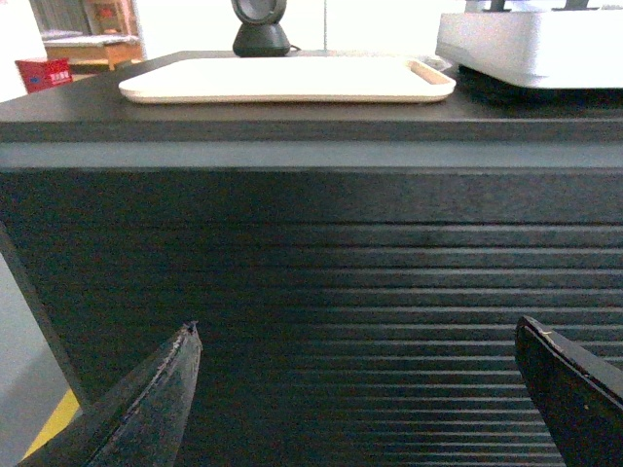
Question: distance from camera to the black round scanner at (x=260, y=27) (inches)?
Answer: 23.4

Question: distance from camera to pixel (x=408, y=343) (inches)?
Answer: 15.3

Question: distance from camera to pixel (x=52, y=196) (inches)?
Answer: 12.6

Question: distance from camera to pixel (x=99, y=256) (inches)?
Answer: 13.7

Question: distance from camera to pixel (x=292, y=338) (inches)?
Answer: 15.2

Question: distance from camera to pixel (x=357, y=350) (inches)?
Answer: 15.4

